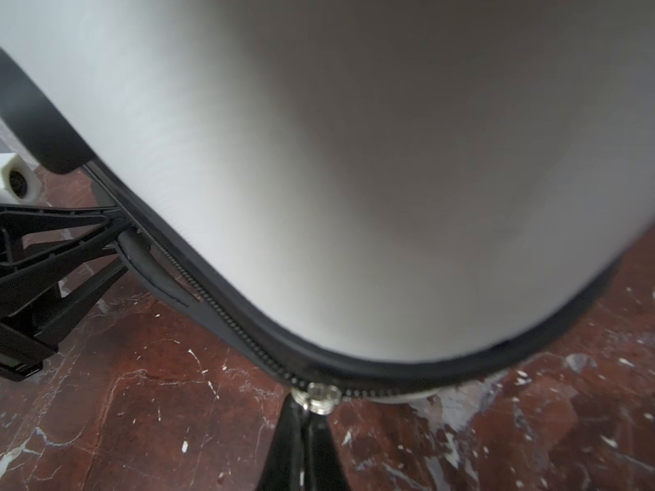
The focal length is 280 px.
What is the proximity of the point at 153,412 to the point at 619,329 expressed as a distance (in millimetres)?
273

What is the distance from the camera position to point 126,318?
8.56 inches

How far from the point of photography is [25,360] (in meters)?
0.14

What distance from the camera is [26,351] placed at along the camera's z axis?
5.57 inches

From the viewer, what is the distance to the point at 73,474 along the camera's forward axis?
0.517 ft

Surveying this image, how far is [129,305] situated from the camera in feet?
0.74

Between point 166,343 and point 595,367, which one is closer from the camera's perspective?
point 595,367

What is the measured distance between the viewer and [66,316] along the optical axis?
154 mm

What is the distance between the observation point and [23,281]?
124 mm

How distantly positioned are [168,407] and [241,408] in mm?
53

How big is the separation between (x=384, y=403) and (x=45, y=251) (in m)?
0.20

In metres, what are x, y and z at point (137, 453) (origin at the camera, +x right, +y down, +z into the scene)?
(-0.118, 0.121, 0.159)

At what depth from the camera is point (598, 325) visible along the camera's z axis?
163 millimetres

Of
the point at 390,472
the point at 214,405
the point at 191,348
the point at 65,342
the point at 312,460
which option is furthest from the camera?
the point at 65,342

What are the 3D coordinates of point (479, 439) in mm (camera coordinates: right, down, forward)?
(72, 88, 142)

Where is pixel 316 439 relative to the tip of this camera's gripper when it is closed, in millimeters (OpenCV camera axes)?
(8, -5, -23)

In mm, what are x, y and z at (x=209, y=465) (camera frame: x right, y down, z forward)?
(-68, 118, 150)

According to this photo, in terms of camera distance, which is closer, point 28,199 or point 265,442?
point 265,442

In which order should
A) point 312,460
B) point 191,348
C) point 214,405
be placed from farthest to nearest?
point 191,348, point 214,405, point 312,460

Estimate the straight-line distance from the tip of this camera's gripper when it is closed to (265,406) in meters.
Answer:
0.09

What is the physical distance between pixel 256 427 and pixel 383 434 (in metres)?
0.07

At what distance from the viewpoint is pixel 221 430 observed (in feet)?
0.52

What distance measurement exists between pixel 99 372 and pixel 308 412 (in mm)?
211

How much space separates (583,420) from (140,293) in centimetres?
30.0

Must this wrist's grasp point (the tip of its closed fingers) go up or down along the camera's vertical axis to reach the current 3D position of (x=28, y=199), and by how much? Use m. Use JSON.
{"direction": "up", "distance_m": 0.086}

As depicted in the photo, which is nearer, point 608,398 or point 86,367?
point 608,398

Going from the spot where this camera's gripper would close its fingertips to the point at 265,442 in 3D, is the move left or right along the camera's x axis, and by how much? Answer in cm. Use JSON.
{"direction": "left", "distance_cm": 2.4}
